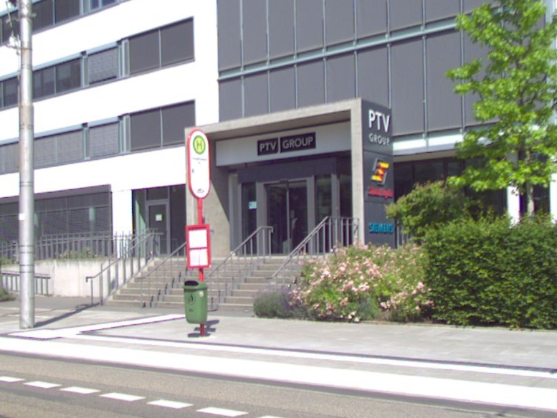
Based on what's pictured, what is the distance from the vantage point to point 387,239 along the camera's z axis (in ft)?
69.9

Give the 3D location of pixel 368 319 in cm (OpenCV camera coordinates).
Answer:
(173, 210, 1419)

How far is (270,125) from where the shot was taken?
2204 cm

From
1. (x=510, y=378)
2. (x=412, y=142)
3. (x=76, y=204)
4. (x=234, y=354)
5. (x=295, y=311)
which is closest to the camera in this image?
(x=510, y=378)

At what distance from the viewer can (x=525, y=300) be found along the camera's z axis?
12.7 m

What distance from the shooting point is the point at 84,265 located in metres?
24.1

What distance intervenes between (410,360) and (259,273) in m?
9.79

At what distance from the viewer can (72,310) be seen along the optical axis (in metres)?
19.6

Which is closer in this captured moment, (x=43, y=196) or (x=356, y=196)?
(x=356, y=196)

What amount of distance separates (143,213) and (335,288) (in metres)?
16.3

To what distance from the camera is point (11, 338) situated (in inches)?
507

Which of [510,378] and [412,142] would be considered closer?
[510,378]

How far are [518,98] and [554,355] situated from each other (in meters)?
6.10

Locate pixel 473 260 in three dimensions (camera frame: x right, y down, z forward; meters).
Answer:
(3.39, 0.90, 13.12)

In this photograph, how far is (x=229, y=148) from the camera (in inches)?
959

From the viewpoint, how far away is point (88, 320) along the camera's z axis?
54.5 ft

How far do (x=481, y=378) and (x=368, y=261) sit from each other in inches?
358

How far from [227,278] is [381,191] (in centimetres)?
510

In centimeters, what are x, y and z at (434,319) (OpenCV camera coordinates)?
(287, 202, 1382)

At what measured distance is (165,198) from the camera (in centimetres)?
3098

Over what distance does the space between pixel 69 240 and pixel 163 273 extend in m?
7.11

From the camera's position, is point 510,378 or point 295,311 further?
point 295,311

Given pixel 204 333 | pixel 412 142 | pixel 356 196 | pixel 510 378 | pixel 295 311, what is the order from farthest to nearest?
1. pixel 412 142
2. pixel 356 196
3. pixel 295 311
4. pixel 204 333
5. pixel 510 378
